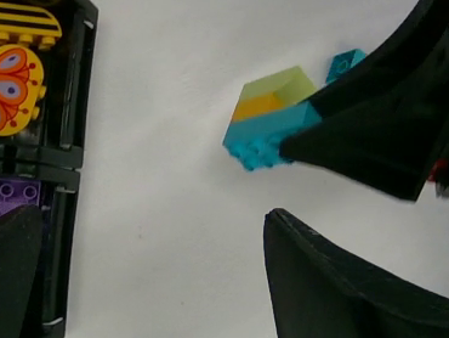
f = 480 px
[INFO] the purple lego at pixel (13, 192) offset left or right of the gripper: 10.2 cm to the left
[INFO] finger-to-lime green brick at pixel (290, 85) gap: 20.3 cm
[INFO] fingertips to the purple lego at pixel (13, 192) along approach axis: 11.2 cm
